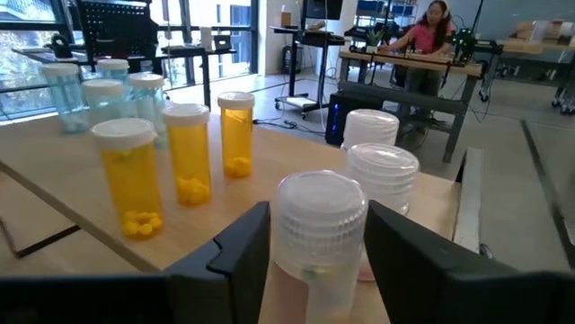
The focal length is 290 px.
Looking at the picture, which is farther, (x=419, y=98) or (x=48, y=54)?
(x=419, y=98)

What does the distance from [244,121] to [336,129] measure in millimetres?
2735

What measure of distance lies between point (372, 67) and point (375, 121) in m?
3.565

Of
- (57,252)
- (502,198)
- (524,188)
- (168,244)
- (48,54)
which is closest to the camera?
(168,244)

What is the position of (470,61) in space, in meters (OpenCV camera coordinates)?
(1.627, -0.932, 2.660)

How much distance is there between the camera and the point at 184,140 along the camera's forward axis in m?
0.165

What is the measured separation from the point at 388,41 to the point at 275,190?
10.737 feet

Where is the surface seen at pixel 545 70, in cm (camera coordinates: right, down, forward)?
(443.2, -162.1, 507.0)

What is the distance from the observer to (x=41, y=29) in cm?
278.1

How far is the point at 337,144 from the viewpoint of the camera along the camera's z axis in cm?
294.6

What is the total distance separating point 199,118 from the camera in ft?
0.530

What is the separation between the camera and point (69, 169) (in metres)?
0.218

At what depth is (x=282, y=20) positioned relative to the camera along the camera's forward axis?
10.964 feet

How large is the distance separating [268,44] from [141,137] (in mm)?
5103

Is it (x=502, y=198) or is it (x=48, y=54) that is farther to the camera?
(x=502, y=198)

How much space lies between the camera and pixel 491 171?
2563 millimetres

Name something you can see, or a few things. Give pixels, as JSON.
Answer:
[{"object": "cap", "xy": [321, 202]}, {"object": "clear white-capped bottle", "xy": [319, 229]}]

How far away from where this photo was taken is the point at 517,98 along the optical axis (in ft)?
16.698
